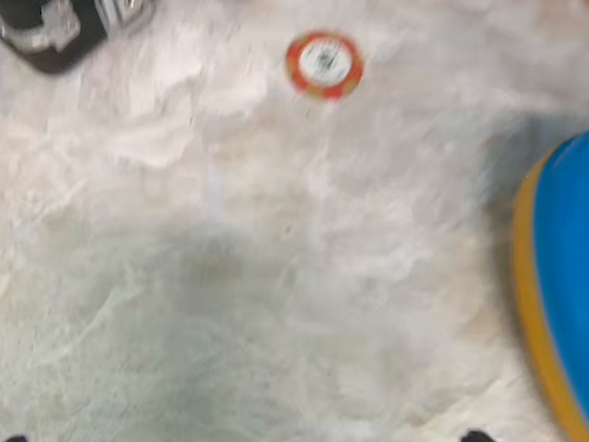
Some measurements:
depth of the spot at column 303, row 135 About 22.9 cm from the camera.
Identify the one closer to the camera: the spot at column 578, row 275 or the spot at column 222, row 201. The spot at column 578, row 275.
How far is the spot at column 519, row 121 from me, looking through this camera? 24.2 cm.
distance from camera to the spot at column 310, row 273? About 20.7 cm from the camera.
